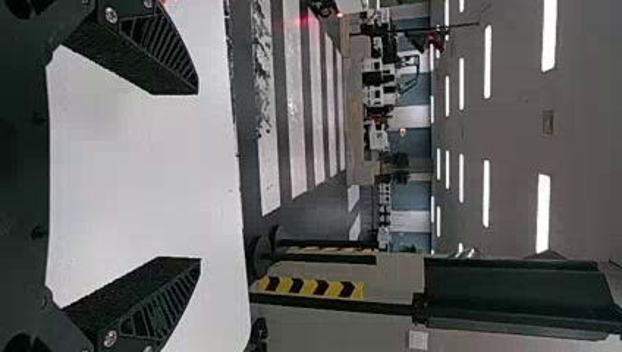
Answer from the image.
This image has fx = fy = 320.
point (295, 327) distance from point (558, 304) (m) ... 1.68
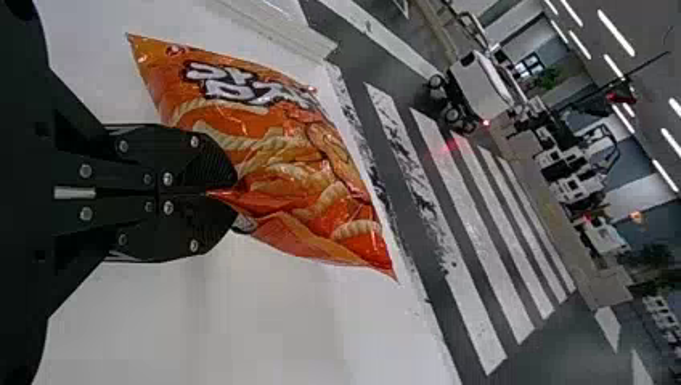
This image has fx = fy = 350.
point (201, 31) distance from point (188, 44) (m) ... 0.04
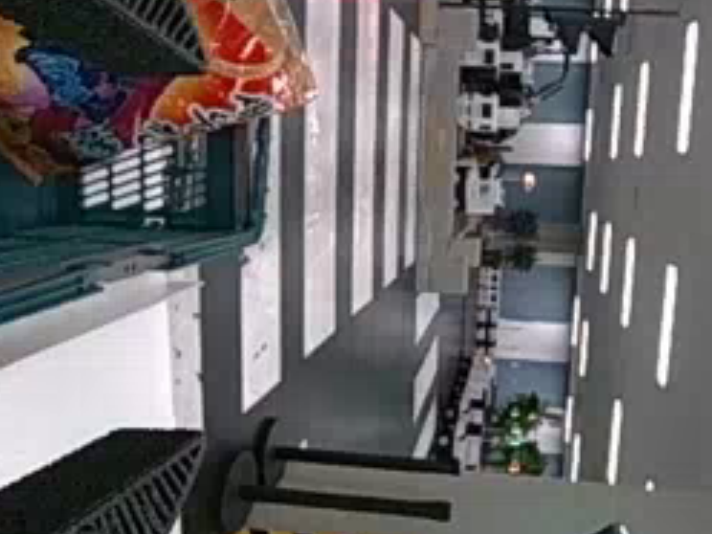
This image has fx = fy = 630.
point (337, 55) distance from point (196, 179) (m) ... 3.27
